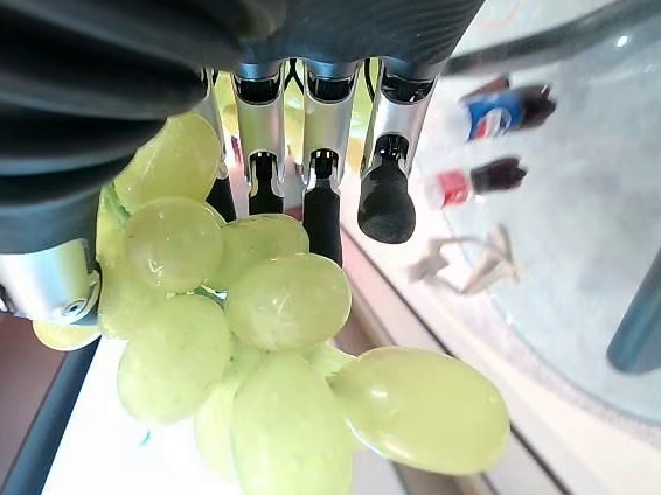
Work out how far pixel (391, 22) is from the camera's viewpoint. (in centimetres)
Depth: 6.7 cm.
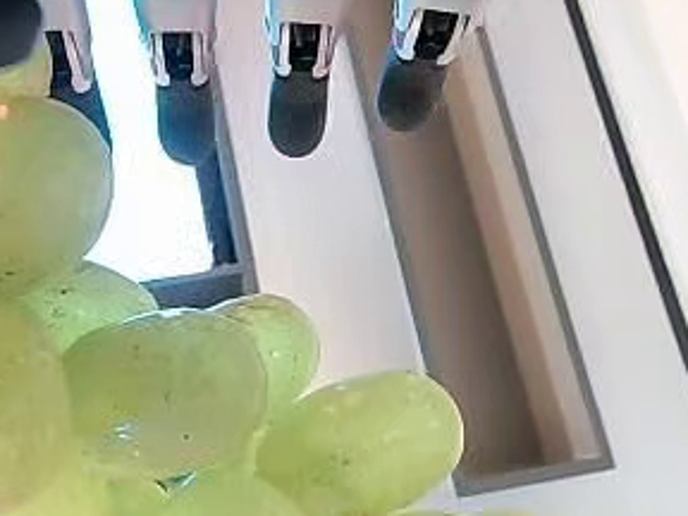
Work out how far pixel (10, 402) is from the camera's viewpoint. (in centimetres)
Depth: 8.1 cm.
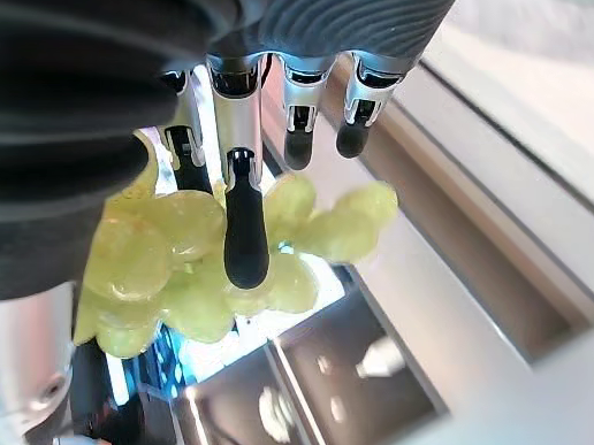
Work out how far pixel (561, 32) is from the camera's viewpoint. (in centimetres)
Depth: 107.8 cm.
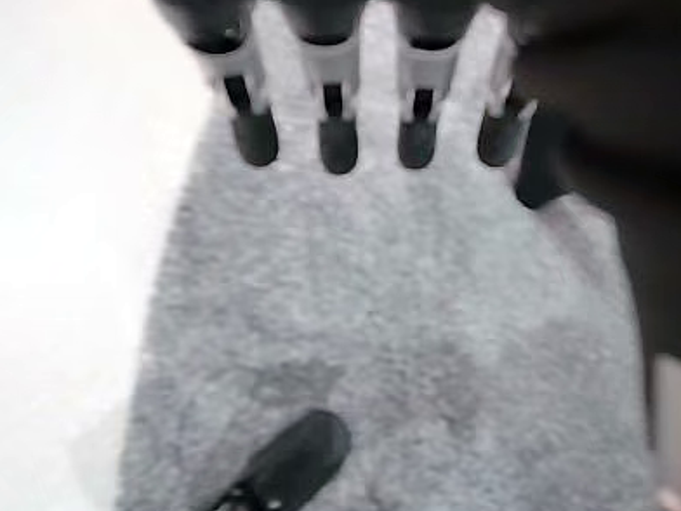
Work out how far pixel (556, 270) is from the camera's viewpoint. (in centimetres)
Depth: 62.0 cm.
